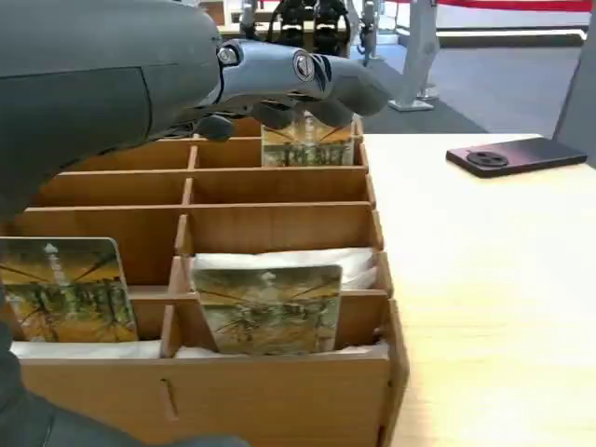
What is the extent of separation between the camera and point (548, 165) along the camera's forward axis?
0.510m

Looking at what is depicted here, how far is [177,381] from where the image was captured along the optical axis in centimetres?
15.9

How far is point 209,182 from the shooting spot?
252mm

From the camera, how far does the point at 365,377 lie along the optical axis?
6.32 inches

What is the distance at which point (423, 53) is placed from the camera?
3.124 meters

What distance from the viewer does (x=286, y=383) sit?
16.1 centimetres

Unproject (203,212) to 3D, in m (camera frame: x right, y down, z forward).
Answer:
(-0.054, -0.006, 0.231)

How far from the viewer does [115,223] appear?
22.9cm

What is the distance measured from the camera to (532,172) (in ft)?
1.644

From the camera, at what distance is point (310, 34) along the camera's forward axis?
6.482ft

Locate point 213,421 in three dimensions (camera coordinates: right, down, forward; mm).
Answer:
(-36, 85, 171)
